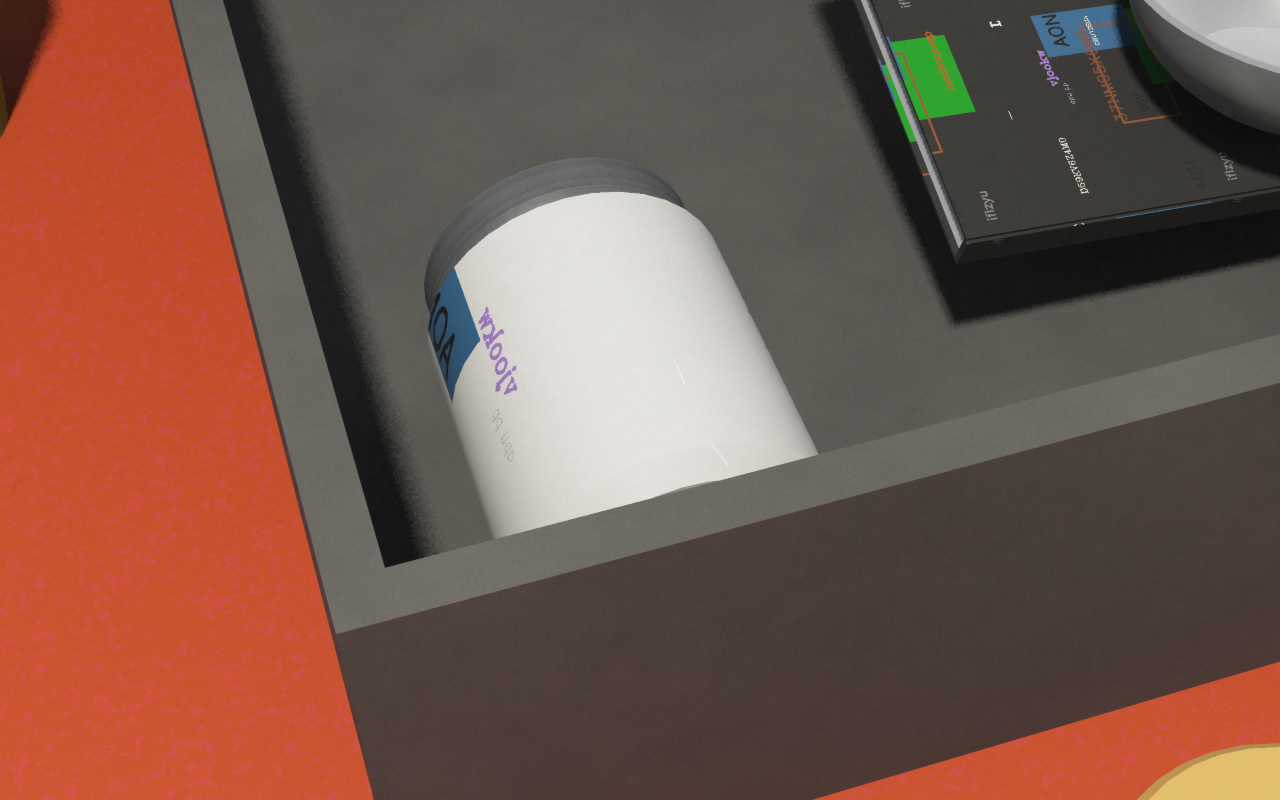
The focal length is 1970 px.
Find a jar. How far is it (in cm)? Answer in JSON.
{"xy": [597, 347], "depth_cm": 47.0}
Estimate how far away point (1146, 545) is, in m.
0.445
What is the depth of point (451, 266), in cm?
51.8
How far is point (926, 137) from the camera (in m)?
0.535
